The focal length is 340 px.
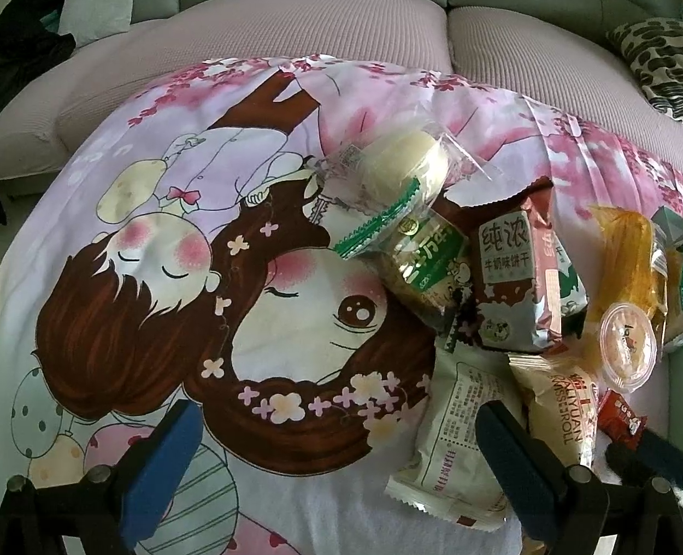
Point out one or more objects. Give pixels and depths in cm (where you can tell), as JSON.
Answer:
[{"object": "sofa", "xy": [317, 16]}, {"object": "cartoon-print cloth", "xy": [284, 507], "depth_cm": 12.7}, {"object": "white packet", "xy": [453, 453], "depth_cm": 12.5}]

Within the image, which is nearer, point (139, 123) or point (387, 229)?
point (387, 229)

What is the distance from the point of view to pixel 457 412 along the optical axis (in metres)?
0.136

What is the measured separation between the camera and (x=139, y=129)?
0.268 meters

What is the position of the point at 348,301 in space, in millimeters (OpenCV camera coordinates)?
(4, 13, 180)

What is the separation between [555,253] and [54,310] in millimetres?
310

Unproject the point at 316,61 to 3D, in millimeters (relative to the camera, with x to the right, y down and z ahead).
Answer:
(-28, -248, 325)

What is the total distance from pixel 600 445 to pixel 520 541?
7.2cm

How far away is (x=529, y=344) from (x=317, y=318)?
0.107 m

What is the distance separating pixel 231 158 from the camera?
0.230 metres

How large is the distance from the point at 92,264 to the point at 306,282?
0.157 metres

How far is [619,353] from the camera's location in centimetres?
12.8

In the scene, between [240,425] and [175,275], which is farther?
[175,275]

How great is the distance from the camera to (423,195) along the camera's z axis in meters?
0.183

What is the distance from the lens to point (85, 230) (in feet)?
0.672

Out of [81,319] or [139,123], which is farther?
[139,123]

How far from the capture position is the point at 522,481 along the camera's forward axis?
7.1cm

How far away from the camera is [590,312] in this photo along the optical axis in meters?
0.163
